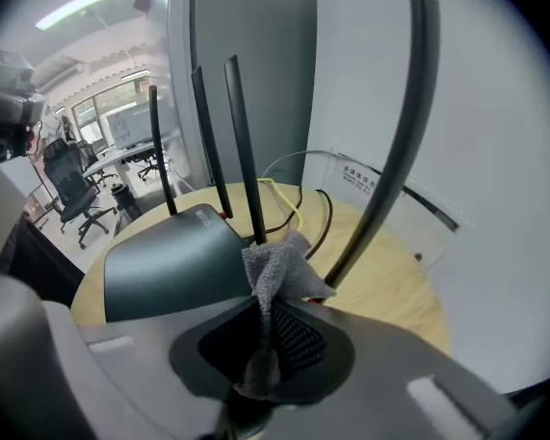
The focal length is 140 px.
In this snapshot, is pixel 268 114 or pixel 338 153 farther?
pixel 268 114

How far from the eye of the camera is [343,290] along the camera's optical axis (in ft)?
0.556

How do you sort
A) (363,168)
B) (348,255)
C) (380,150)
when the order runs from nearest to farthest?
1. (348,255)
2. (380,150)
3. (363,168)

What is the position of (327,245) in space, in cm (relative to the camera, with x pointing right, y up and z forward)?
(8.3, -4.1, 22.4)

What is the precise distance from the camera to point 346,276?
184 millimetres

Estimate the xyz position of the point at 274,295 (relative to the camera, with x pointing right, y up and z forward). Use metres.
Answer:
(0.000, -0.055, 0.100)

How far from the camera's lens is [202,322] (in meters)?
0.061

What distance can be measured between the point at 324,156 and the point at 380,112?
0.180 m

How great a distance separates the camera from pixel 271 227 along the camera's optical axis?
248mm

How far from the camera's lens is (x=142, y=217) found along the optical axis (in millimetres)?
246

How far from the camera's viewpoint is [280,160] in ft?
1.890

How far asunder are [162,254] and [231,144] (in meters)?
0.363

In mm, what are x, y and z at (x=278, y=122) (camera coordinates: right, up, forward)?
(18, 345, 467)

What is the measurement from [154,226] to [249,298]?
0.582ft

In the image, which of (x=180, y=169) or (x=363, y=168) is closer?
(x=363, y=168)

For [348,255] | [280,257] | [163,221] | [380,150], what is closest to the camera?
[348,255]

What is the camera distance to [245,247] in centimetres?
15.8

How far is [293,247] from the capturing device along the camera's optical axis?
0.379ft

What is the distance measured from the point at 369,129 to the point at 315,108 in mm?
165

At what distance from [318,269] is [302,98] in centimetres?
60.2

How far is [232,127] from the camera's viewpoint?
14.25 inches

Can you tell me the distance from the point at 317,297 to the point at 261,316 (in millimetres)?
49

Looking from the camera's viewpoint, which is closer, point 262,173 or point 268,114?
point 268,114
